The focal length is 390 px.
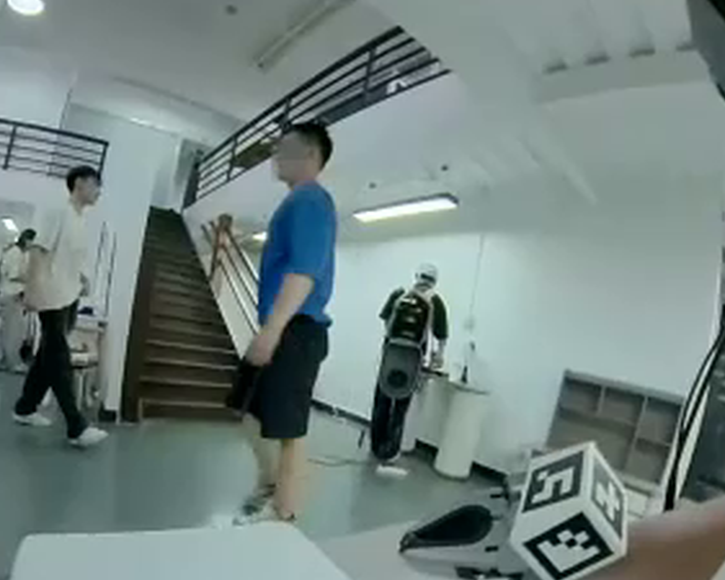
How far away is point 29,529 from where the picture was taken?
962 millimetres

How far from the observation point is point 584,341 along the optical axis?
2.938 metres

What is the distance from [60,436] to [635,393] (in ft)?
13.107

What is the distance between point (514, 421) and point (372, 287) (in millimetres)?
2203

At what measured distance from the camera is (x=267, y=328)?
1307 millimetres

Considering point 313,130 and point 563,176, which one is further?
point 563,176

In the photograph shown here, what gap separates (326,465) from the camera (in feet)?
8.523

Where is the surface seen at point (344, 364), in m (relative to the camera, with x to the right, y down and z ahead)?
(-0.202, 0.866, 4.557)

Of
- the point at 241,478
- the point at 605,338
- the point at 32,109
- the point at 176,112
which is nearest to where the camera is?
the point at 241,478

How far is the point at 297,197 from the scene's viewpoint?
1464 millimetres

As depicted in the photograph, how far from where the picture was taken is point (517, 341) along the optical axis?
330.8 cm

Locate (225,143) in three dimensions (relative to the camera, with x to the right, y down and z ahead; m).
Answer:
(-2.045, -2.397, 6.062)

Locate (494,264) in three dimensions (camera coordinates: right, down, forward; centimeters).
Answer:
(119.9, -26.3, 368.7)

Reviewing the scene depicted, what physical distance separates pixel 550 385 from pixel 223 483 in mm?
2566

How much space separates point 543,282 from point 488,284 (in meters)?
0.498

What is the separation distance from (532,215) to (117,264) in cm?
350.6

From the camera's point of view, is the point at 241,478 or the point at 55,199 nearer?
the point at 241,478

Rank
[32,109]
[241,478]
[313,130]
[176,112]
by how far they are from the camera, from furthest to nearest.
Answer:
1. [176,112]
2. [32,109]
3. [241,478]
4. [313,130]

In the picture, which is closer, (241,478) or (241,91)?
(241,478)

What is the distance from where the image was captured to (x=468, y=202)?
4.078 metres

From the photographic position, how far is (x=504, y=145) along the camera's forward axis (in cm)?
321.9

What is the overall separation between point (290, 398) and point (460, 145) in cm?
262.6

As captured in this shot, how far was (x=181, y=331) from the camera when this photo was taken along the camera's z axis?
385.1cm
